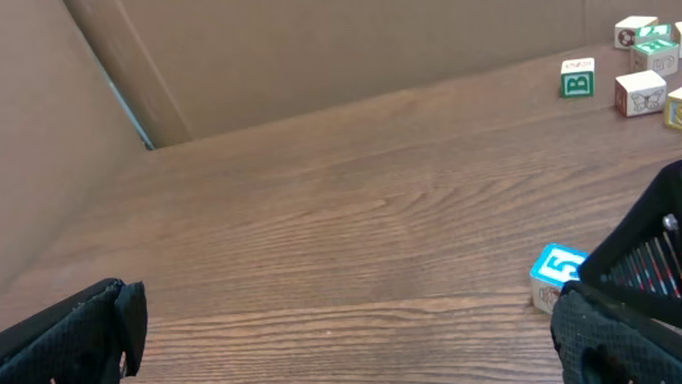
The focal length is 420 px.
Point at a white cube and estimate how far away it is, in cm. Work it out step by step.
Pixel: (641, 88)
Edge pixels: (640, 72), (640, 114)
Size in pixels = 114 − 72 = 42 px
Actual size ≈ 3.8 cm
Depth = focal length × actual size ÷ size in pixels = 420 × 3.8 ÷ 42 = 38.0 cm
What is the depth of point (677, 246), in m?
0.157
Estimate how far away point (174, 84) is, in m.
0.746
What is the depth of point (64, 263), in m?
0.509
